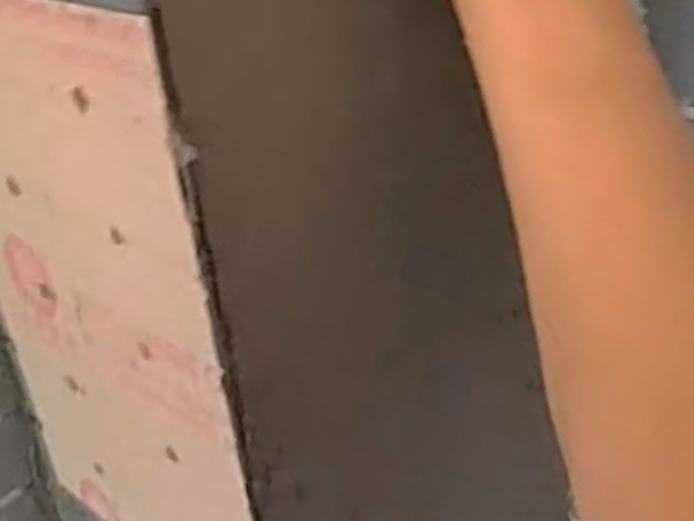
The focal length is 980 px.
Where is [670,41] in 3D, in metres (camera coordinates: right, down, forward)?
(0.126, -0.085, 0.388)

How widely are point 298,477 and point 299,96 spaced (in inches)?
5.80

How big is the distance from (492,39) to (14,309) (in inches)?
10.96

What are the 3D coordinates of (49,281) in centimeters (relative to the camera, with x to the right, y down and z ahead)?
(-12.8, 0.9, 41.7)

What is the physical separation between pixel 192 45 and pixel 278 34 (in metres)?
0.032

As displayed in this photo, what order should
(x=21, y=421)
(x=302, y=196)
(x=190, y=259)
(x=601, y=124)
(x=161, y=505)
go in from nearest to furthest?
(x=601, y=124) < (x=190, y=259) < (x=302, y=196) < (x=161, y=505) < (x=21, y=421)

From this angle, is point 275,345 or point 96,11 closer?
point 96,11

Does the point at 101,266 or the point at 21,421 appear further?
the point at 21,421

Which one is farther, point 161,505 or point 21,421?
point 21,421

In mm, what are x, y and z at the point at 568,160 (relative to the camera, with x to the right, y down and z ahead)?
(66, -30, 295)

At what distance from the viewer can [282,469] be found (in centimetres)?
37.5

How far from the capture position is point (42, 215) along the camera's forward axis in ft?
1.300

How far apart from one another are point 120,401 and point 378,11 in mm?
197

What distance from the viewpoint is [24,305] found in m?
0.449

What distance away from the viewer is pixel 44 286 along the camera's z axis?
0.424m

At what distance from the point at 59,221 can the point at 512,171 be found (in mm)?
183

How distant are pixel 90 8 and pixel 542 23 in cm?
13.7

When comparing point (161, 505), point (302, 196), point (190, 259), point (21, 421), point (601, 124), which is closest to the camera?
point (601, 124)

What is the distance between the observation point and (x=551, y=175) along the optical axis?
300 mm

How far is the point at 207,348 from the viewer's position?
334 millimetres

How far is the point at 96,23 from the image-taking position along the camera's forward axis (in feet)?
0.988

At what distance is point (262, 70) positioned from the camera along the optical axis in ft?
1.081

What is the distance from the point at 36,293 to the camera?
434 millimetres
